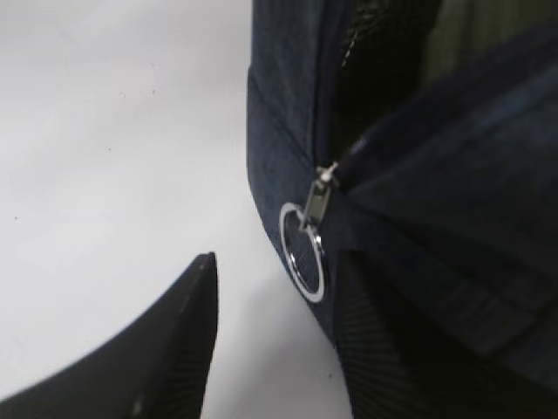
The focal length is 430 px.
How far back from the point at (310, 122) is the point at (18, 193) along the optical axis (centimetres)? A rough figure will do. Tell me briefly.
Approximately 12 centimeters.

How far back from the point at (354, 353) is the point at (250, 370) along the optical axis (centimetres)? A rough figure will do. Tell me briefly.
Approximately 7 centimeters.

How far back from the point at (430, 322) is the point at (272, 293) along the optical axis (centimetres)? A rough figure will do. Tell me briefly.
Approximately 10 centimeters.

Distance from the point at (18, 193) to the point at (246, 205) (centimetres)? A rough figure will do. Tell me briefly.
About 12 centimeters, straight-line.

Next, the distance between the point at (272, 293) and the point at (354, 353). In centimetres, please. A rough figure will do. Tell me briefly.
About 9 centimeters.

